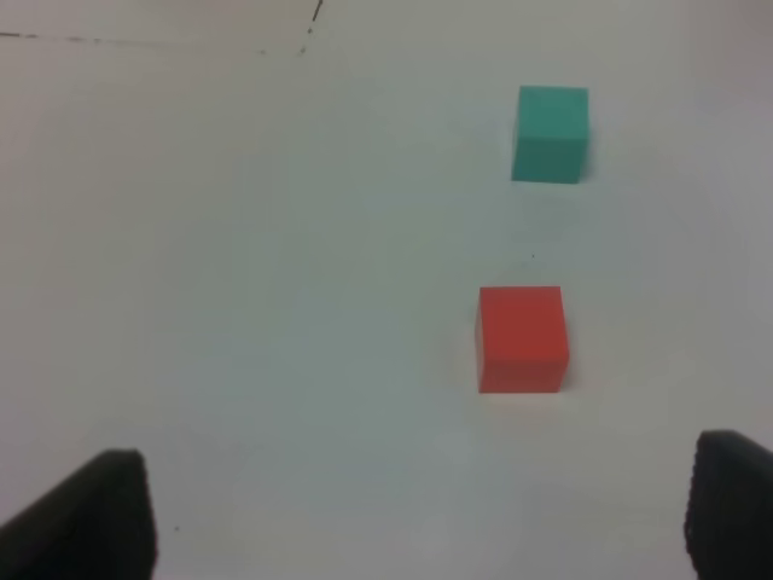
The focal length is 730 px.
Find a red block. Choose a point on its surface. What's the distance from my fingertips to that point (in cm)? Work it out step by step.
Where the fingertips would meet: pixel (404, 474), depth ≈ 12.0 cm
Red block: pixel (522, 341), depth ≈ 35.6 cm
Forward = object depth − fingertip depth = 35.6 − 12.0 = 23.6 cm
Right of the fingertips ≈ 6.2 cm
Down from the fingertips ≈ -0.5 cm
Straight-line distance = √(forward² + right² + down²) = √(23.6² + 6.2² + (-0.5)²) = 24.4 cm
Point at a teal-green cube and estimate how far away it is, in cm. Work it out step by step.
Pixel: (551, 139)
Edge pixels: (549, 181), (554, 87)
Size in the image = √((554 − 549)² + (181 − 87)²) = 94 px
Physical size ≈ 5.6 cm
Depth = focal length × physical size ÷ size in the image = 730 × 5.6 ÷ 94 = 43.5 cm
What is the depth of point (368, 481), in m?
0.357
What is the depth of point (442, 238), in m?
0.441
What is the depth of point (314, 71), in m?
0.525
